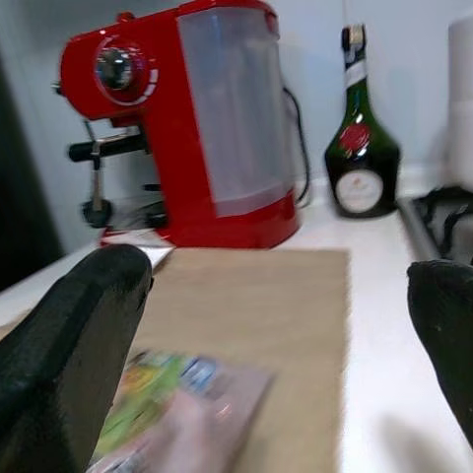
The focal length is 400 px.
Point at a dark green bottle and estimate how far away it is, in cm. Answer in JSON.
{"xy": [362, 157], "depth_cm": 48.1}
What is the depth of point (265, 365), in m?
0.24
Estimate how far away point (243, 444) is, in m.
0.19
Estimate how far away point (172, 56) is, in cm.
40.9
